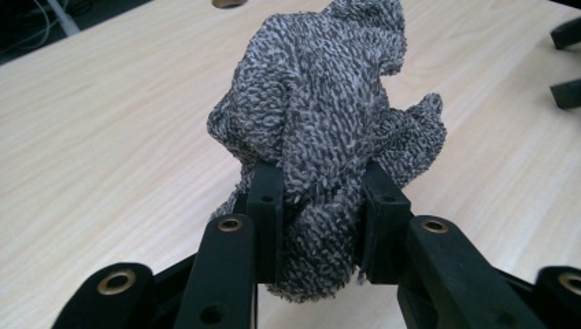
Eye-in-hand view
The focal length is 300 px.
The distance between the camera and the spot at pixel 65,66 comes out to 0.333 meters.
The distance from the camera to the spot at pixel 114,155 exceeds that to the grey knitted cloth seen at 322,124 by 0.169 meters.
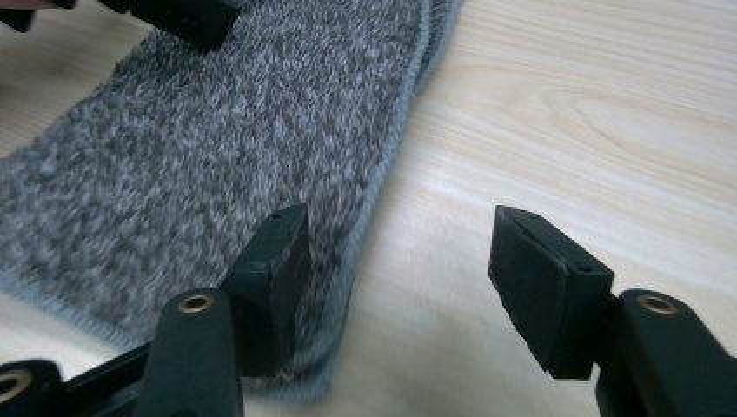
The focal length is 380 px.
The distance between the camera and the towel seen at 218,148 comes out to 0.146 meters.
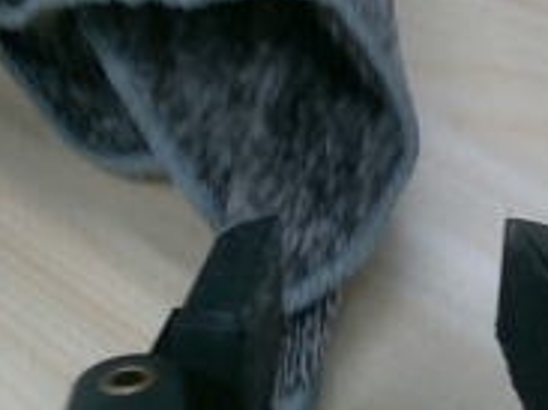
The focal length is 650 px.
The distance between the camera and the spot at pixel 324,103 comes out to 0.144 meters.
